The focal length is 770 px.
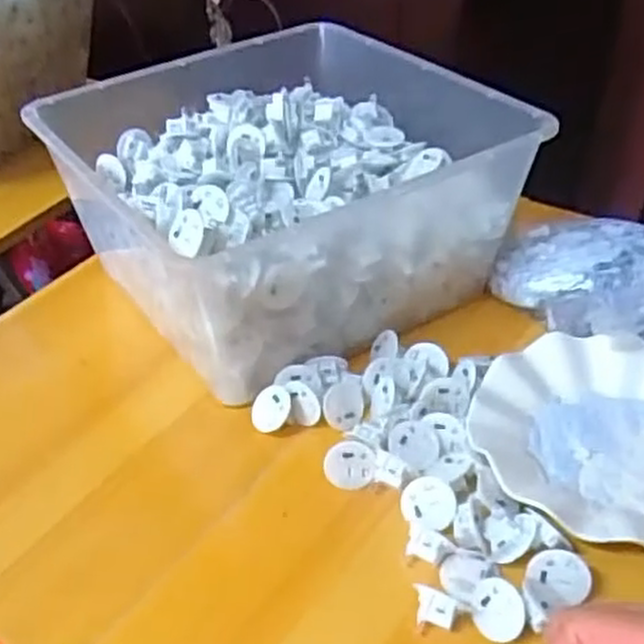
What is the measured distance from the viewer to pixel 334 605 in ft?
1.366

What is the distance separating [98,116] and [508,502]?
0.465 m

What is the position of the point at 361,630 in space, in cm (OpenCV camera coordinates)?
(2.2, 17.0, 40.3)

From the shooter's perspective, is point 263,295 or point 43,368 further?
point 43,368

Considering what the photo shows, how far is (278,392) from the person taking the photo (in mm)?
519

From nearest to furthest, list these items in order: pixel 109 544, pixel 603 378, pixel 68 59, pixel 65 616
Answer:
pixel 65 616 → pixel 109 544 → pixel 603 378 → pixel 68 59

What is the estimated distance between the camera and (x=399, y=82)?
0.685 metres

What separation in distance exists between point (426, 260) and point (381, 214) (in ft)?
0.220

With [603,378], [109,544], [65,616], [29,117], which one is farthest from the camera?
[29,117]

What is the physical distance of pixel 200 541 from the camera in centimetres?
45.2

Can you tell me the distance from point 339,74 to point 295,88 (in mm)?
69

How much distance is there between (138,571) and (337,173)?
0.358 m

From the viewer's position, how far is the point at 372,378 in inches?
21.28

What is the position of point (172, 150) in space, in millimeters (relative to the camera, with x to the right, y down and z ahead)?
(-126, -140, 659)

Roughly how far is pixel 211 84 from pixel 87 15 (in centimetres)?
27.9

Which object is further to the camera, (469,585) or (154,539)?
(154,539)

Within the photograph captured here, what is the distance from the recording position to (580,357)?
55.4cm

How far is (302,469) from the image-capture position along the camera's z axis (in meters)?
0.498

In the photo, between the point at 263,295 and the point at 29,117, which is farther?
the point at 29,117

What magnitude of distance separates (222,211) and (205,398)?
0.134 metres

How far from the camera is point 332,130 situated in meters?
0.661

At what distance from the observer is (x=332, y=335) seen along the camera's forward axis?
0.556 m

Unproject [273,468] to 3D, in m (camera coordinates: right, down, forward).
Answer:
(-0.032, 0.098, 0.497)
